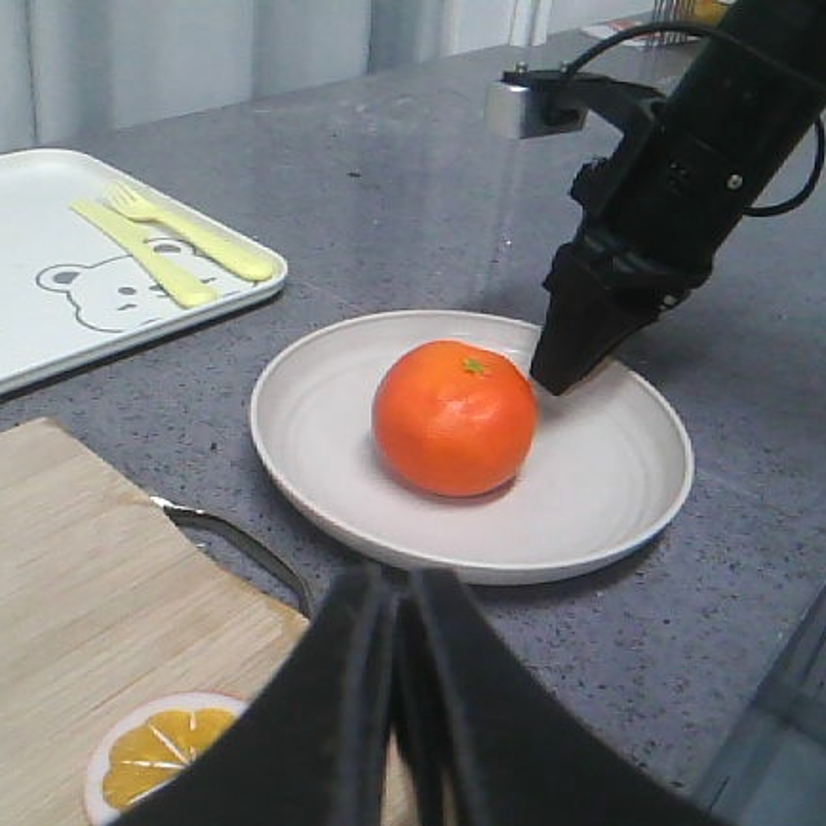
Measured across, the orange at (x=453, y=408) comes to 7 centimetres.
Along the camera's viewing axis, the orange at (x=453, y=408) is 38 centimetres out.
